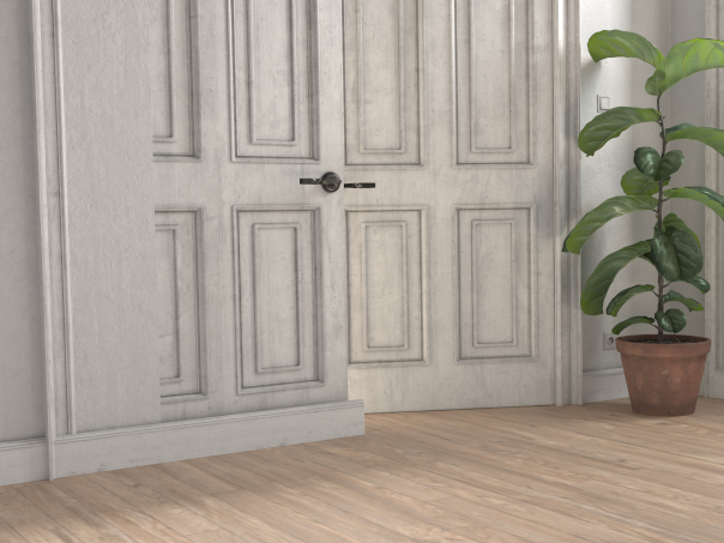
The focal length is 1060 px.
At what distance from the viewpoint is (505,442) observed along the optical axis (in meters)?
3.94

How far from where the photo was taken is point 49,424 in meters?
3.47

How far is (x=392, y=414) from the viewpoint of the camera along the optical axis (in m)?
4.59

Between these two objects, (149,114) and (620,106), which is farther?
(620,106)

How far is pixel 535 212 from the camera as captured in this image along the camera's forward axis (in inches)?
184

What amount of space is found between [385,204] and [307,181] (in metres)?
0.70

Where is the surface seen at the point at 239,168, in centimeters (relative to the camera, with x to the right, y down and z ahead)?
(-45, -38, 389)

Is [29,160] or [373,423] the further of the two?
[373,423]

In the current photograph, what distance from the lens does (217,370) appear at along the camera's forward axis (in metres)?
3.87

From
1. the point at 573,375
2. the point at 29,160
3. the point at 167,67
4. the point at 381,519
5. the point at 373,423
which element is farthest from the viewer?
the point at 573,375

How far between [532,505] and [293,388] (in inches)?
49.2

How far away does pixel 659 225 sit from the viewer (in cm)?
451

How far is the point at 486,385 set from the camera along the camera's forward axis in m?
4.68

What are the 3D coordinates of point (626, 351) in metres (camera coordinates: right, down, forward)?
(1.11, 0.34, 4.45)

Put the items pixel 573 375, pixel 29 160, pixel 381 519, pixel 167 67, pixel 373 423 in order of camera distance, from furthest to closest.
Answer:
1. pixel 573 375
2. pixel 373 423
3. pixel 167 67
4. pixel 29 160
5. pixel 381 519

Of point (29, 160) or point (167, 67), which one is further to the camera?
point (167, 67)

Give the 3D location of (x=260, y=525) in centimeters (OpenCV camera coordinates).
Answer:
(-28, 70, 290)

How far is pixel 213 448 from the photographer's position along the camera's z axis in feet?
12.5

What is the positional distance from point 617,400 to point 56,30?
2.89m

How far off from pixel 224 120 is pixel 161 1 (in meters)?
0.46

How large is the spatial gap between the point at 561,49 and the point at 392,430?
183 cm

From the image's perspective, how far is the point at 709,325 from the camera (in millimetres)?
4855

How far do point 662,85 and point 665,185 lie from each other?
472 mm
